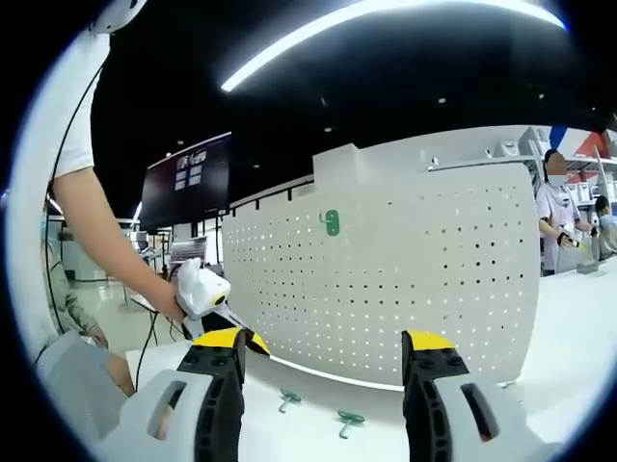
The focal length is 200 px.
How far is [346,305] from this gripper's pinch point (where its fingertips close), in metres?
0.222

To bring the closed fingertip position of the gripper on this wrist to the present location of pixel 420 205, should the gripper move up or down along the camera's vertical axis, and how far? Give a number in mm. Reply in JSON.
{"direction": "up", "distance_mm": 102}

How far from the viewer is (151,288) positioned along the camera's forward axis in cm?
23.6

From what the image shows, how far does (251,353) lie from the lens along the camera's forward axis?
1.515ft

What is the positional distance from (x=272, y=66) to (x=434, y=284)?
7.693 feet

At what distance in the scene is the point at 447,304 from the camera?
0.247 meters

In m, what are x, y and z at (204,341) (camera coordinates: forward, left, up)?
(0.083, 0.059, -0.054)

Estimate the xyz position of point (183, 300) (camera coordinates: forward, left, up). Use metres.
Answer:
(0.238, 0.198, -0.093)

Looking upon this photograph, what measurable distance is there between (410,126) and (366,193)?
2.825 metres

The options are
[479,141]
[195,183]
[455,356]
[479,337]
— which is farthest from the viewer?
[479,141]

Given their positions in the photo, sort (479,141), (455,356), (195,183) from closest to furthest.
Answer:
(455,356) → (195,183) → (479,141)

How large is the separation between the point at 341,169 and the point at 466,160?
1833 mm

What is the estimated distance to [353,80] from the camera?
1751mm

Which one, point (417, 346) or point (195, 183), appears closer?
point (417, 346)

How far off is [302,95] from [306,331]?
2.486 metres

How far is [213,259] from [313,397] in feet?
17.717

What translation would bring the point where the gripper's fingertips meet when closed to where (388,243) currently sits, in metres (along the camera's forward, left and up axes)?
(0.173, -0.095, 0.046)

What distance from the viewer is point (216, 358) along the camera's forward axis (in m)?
0.071

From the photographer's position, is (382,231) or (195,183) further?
(195,183)

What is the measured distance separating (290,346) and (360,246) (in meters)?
0.275

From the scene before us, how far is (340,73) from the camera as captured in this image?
1671 mm

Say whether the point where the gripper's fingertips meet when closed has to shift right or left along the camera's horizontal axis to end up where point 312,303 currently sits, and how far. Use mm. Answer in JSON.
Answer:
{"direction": "left", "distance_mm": 24}

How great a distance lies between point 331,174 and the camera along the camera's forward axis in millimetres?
3037

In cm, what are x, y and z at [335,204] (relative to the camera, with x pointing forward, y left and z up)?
(35.2, -2.7, 5.6)

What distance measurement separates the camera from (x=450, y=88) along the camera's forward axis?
151.7 centimetres

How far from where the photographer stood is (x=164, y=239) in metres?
3.008
